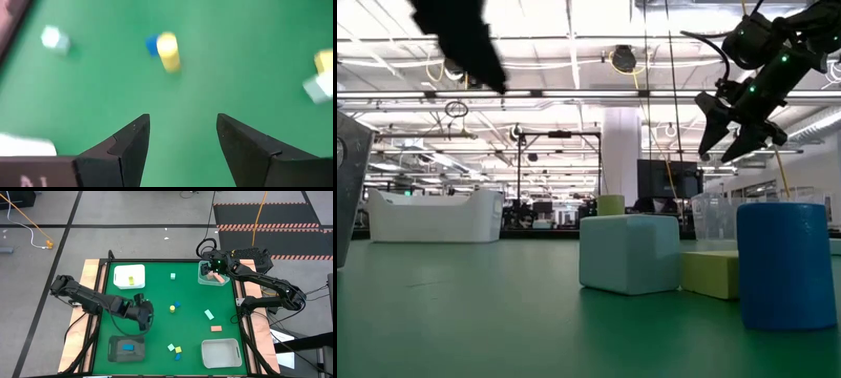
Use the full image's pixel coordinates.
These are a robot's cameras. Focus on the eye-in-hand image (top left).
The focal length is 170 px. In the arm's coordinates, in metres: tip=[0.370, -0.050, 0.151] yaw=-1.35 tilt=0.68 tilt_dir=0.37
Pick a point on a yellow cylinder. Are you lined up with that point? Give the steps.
Yellow cylinder: pixel (168, 51)
Where the gripper would land if lowered vertically: (187, 139)
Offset right in the picture ≈ -0.020 m
Offset up in the picture ≈ 0.113 m
Picture right, in the arm's axes = (cos(yaw), sin(yaw)) = (cos(-1.35), sin(-1.35)) = (0.219, -0.976)
Picture up, in the arm's axes = (-sin(yaw), cos(yaw)) = (0.976, 0.219)
Move = offset right × picture right + offset up × picture up = -0.020 × (0.219, -0.976) + 0.113 × (0.976, 0.219) = (0.106, 0.044) m
Goal = tip + move = (0.370, -0.050) + (0.106, 0.044) = (0.476, -0.006) m
Length of the move = √(0.106² + 0.044²) = 0.115 m
Lined up (within 0.02 m)? 0.115 ≥ 0.02, so no
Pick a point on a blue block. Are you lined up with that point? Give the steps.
Blue block: pixel (151, 44)
Where the gripper would land if lowered vertically: (187, 139)
Offset right in the picture ≈ -0.055 m
Offset up in the picture ≈ 0.159 m
Picture right, in the arm's axes = (cos(yaw), sin(yaw)) = (cos(-1.35), sin(-1.35)) = (0.219, -0.976)
Picture up, in the arm's axes = (-sin(yaw), cos(yaw)) = (0.976, 0.219)
Move = offset right × picture right + offset up × picture up = -0.055 × (0.219, -0.976) + 0.159 × (0.976, 0.219) = (0.143, 0.089) m
Goal = tip + move = (0.370, -0.050) + (0.143, 0.089) = (0.513, 0.039) m
Length of the move = √(0.143² + 0.089²) = 0.168 m
Lined up (within 0.02 m)? 0.168 ≥ 0.02, so no
